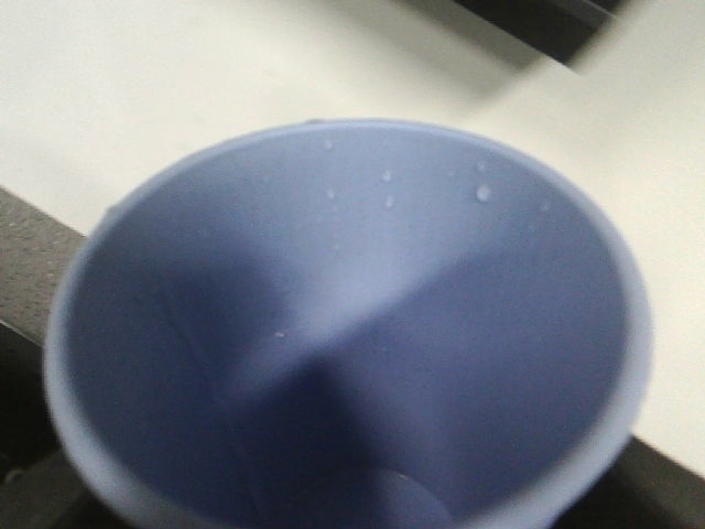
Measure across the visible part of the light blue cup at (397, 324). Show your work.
Real size: about 8.1 cm
Endpoints: (50, 324), (650, 324)
Size in pixels = 650 - 50 = 600 px
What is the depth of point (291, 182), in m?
0.11
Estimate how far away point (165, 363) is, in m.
0.10
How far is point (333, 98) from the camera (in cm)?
32.6
